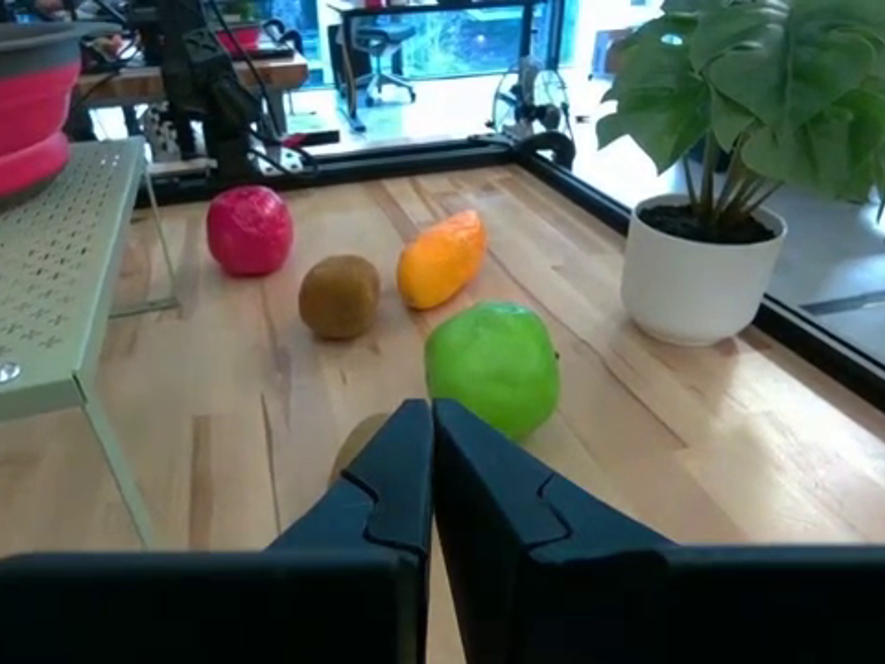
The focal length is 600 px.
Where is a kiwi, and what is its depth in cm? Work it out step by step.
Pixel: (340, 284)
Edges: (339, 255), (339, 338)
Size in pixels = 338 - 255 = 83 px
True size ~ 6.0 cm
Distance from the camera = focal length * true size / size in pixels = 600 * 6.0 / 83 = 43.4 cm
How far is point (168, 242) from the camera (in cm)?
62.0
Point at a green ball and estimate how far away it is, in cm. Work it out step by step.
Pixel: (491, 360)
Edges: (436, 330), (558, 393)
Size in pixels = sqrt((558 - 436)**2 + (393 - 330)**2) = 137 px
True size ~ 7.3 cm
Distance from the camera = focal length * true size / size in pixels = 600 * 7.3 / 137 = 32.0 cm
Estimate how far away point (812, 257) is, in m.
2.38
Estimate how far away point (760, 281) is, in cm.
38.3
